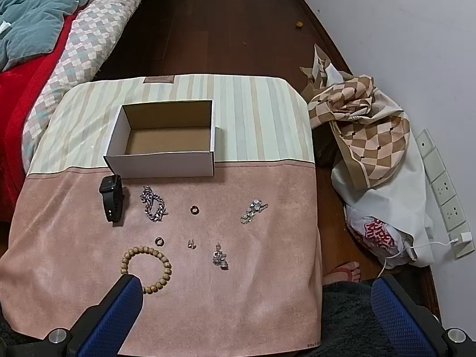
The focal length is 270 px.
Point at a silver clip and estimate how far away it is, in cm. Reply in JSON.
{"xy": [254, 211], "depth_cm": 44.5}
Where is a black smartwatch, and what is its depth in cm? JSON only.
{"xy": [112, 199], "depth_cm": 38.3}
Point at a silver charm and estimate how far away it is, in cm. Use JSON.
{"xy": [220, 257], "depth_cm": 40.2}
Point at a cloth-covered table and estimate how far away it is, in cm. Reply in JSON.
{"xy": [271, 296], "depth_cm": 38.2}
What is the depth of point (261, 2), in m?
1.805
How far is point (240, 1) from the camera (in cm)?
178.5
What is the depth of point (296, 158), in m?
0.503
